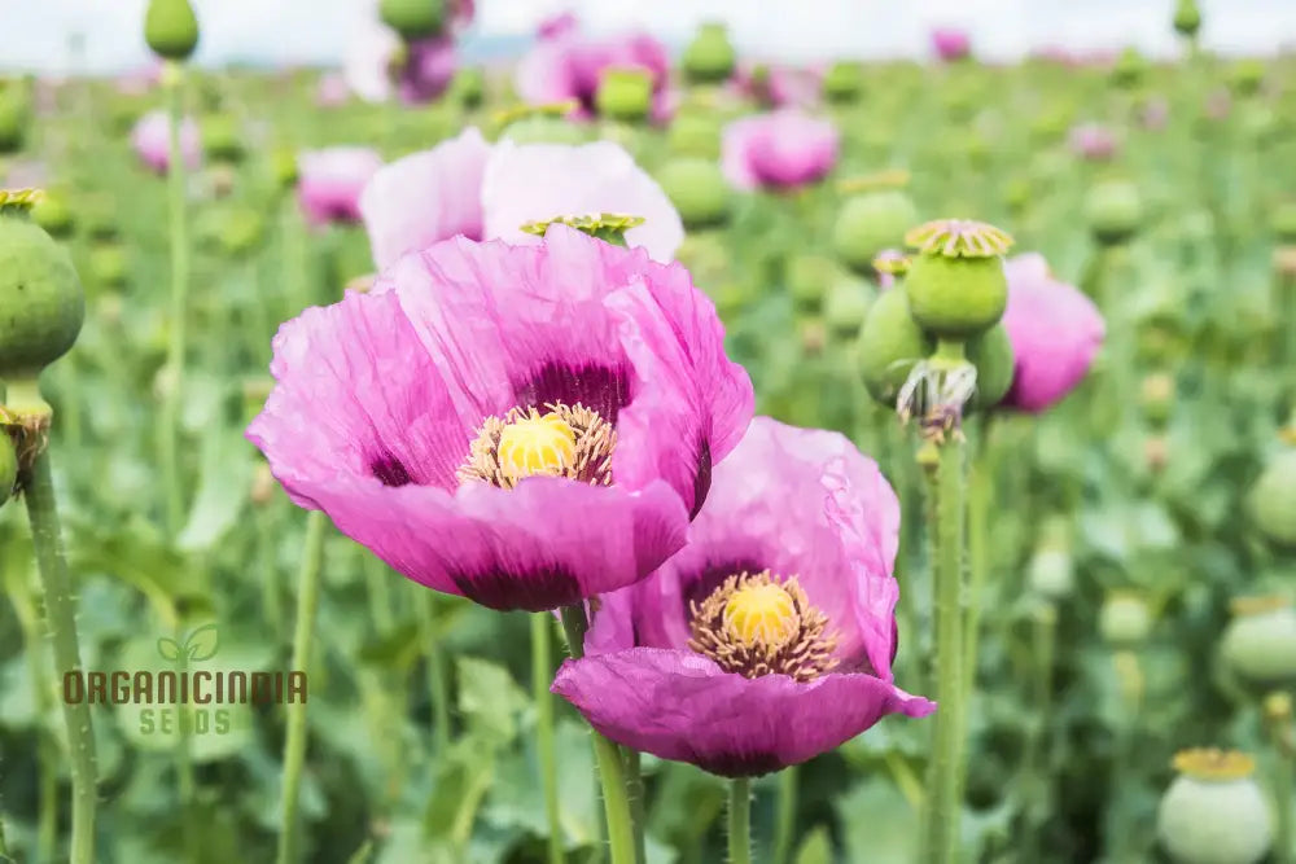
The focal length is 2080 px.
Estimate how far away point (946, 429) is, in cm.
50.0
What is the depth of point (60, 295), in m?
0.486
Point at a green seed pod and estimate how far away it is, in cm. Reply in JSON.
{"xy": [889, 345], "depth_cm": 54.0}
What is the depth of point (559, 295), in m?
0.476
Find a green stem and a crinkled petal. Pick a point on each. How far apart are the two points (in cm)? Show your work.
Green stem: at (175, 299), depth ~ 82.0 cm
Crinkled petal: at (723, 710), depth ~ 43.8 cm
Gap in the image plane ~ 23.1 cm
Depth gap = 82.0 - 43.8 = 38.2 cm
Distance = sqrt(gap in the image plane**2 + depth gap**2) = sqrt(23.1**2 + 38.2**2) = 44.6 cm
